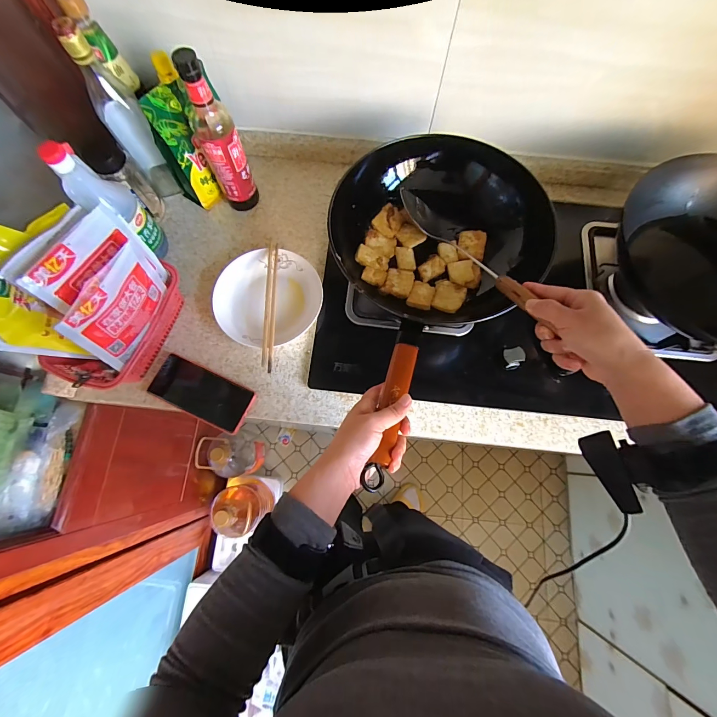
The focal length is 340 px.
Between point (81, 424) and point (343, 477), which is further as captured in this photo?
point (81, 424)

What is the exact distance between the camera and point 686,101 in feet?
1.786

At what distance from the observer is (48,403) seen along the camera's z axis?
540 mm

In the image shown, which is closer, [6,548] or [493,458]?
[6,548]

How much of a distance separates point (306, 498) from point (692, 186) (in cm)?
72.9

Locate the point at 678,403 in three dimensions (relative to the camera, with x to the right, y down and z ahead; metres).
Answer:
(0.258, 0.036, 0.270)

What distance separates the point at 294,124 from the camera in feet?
2.040

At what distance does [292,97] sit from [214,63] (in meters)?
0.129

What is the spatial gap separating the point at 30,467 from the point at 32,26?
2.140ft

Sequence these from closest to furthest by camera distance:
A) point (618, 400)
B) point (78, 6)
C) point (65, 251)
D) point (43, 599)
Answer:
point (618, 400)
point (65, 251)
point (78, 6)
point (43, 599)

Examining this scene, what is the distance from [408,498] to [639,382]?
3.382 ft

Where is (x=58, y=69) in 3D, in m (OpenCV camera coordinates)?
(-0.472, -0.454, 0.528)

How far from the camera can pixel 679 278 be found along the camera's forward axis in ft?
2.856

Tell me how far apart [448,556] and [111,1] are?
2.966ft

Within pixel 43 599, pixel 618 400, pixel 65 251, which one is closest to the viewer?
pixel 618 400

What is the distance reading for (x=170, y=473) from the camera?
34.82 inches

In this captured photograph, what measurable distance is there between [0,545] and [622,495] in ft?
2.535

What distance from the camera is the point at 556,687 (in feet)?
0.692

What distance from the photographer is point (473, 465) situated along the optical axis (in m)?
1.248

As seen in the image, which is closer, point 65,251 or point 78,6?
point 65,251

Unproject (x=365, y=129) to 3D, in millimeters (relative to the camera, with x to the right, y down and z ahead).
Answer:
(14, -425, 624)

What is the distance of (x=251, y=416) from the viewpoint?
1.789 feet

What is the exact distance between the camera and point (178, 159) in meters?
0.548
